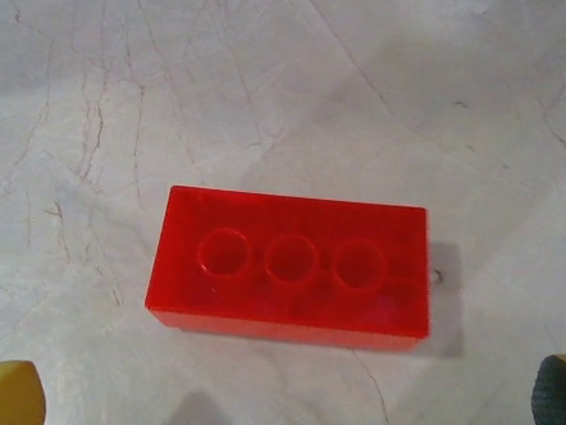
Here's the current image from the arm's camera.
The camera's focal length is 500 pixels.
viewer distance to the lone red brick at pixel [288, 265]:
12 cm
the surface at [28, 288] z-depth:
14 cm
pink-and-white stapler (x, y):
Not in this picture
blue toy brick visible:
No
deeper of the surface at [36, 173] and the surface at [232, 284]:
The surface at [36, 173]
